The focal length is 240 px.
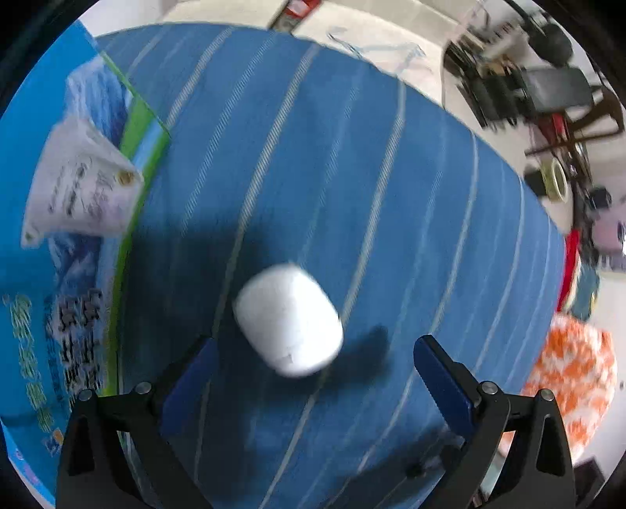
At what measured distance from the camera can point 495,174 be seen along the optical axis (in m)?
0.150

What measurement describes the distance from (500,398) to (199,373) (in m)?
0.118

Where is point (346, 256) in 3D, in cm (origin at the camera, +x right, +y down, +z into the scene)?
(1.8, -0.6, 13.8)

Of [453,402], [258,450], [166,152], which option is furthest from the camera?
[258,450]

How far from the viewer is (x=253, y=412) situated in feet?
0.461

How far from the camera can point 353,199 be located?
0.135m

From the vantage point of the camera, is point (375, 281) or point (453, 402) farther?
point (375, 281)

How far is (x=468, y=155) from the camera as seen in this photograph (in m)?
0.144

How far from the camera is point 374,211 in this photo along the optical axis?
13.8cm

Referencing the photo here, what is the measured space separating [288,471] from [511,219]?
0.980ft

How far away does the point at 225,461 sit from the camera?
0.142 m

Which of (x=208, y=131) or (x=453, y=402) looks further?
(x=208, y=131)

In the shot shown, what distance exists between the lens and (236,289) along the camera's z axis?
0.427 feet

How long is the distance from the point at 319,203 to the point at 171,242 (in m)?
0.089

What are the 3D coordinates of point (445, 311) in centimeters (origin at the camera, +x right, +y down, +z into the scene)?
(9.5, 3.3, 15.4)

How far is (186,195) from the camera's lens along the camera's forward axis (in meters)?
0.120

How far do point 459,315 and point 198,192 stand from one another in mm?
197

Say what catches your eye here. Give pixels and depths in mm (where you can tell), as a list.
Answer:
- white case (289,323): 119 mm
- blue carton (59,251)
- blue striped cloth (351,165): 132 mm
